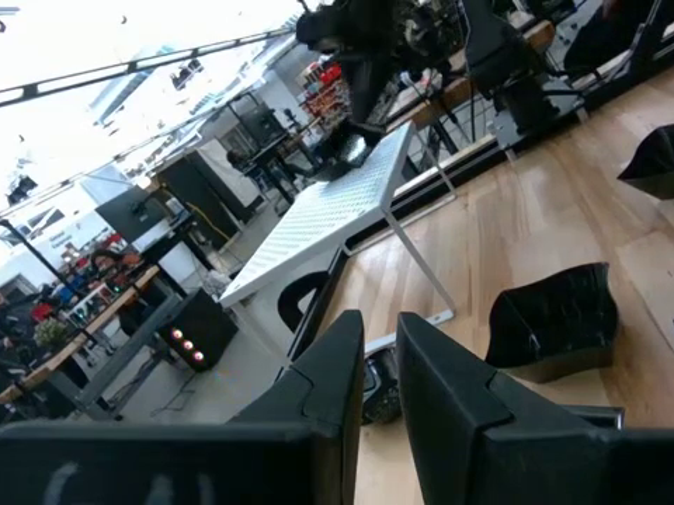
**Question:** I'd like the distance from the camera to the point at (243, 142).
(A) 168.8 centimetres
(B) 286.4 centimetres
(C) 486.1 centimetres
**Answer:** C

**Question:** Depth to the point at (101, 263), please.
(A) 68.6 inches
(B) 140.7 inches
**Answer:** B

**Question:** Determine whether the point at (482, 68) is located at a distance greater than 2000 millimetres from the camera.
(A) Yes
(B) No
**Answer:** B

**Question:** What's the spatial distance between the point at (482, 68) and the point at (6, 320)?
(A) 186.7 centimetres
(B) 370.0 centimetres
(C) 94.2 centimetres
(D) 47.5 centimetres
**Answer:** B

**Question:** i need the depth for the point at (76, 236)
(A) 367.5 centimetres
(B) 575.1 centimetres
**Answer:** A

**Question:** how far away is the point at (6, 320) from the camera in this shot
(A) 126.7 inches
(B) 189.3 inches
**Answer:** A

